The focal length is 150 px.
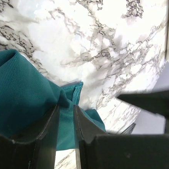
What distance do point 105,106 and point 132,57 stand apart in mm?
113

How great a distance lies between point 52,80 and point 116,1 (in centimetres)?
11.6

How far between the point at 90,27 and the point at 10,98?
0.11m

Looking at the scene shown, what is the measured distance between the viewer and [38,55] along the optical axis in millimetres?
121

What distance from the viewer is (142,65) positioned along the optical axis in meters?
0.40

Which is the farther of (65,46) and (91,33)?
(91,33)

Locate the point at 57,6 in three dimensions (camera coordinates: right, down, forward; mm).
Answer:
(-21, -60, 115)

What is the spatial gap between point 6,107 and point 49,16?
0.241ft

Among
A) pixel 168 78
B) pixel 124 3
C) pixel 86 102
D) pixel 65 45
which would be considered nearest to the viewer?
pixel 65 45

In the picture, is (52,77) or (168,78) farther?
(168,78)

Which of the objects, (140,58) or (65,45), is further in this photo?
(140,58)

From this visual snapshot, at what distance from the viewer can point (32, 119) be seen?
0.11 metres

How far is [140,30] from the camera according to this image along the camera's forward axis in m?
0.27

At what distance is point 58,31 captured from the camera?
12.7cm

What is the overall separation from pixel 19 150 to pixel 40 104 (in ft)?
0.25

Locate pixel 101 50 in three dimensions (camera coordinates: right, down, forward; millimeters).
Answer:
(22, -44, 198)

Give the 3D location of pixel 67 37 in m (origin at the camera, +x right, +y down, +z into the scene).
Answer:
(-0.016, -0.044, 0.139)

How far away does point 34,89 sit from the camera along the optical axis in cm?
10.7

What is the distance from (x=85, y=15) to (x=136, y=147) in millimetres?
137

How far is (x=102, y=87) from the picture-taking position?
25.7 cm

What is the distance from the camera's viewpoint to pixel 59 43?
0.437 feet

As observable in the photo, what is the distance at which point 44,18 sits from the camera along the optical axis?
0.11 metres

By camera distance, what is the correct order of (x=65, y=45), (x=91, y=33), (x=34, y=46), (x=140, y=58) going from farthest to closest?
(x=140, y=58) → (x=91, y=33) → (x=65, y=45) → (x=34, y=46)
